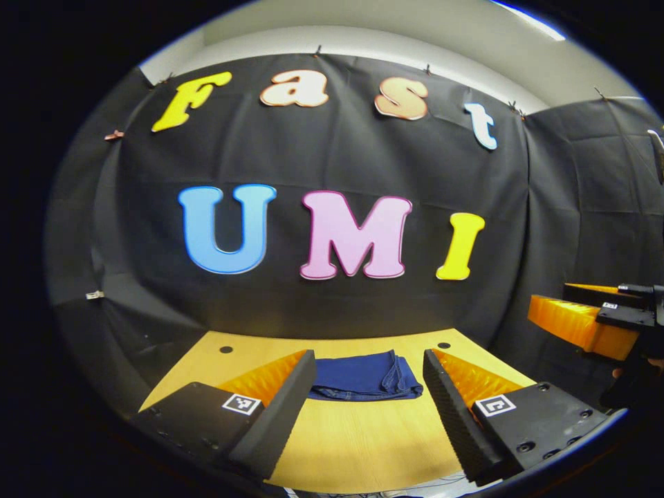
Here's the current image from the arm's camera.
**How far into the scene is the point at (330, 115), counting from the camera, in mm?**
about 539 millimetres

**How far is the point at (312, 227) beyond the point at (267, 400) as seen from the camera, in mm?**
about 516 millimetres

**Which object lies further away from the lens, the point at (437, 374) or the point at (293, 166)?**
the point at (293, 166)

**How much is the distance from the point at (234, 115) to the point at (312, 227), in mm?**
about 475 millimetres

**Looking at this photo, what's the depth of the point at (234, 115), in mm?**
about 509 millimetres

**What distance is the point at (243, 355) from the camera at, in mm?**
about 663 millimetres

